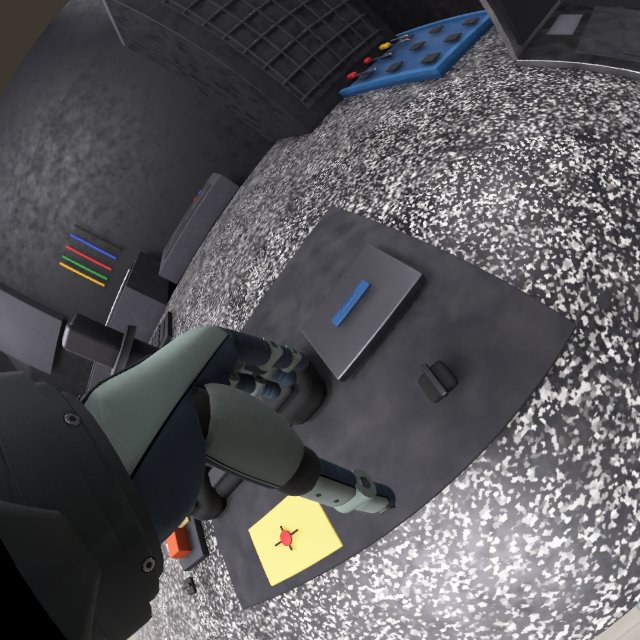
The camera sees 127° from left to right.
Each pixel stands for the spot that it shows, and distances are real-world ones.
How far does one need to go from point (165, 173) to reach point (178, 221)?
1.015 ft

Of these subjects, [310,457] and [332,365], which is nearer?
[310,457]

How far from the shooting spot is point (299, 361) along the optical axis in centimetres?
17.3

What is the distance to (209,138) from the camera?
1.35 metres

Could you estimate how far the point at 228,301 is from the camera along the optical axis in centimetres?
65.6

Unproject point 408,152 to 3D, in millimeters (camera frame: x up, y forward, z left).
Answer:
(276, 405, -146)

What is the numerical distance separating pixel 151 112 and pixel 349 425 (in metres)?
1.80

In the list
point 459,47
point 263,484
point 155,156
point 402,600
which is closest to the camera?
point 263,484

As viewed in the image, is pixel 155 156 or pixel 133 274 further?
pixel 155 156

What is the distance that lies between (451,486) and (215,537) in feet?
1.31

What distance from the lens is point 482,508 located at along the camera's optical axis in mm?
167

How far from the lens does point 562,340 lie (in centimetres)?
17.0

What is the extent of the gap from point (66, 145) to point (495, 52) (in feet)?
6.38

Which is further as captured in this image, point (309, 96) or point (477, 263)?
point (309, 96)

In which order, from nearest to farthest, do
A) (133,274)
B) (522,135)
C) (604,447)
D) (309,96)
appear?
(604,447) < (522,135) < (309,96) < (133,274)

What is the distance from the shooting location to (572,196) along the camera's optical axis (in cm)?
19.4

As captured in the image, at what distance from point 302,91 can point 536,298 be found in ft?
2.86

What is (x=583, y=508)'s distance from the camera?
11.1 centimetres

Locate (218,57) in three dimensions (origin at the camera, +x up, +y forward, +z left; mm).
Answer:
(742, 539, 287)

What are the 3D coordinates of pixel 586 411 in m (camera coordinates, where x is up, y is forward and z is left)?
(-0.068, 0.141, -0.197)

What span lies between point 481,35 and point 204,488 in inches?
44.21

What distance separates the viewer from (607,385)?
0.13 meters

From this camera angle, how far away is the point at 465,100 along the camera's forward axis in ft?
1.16
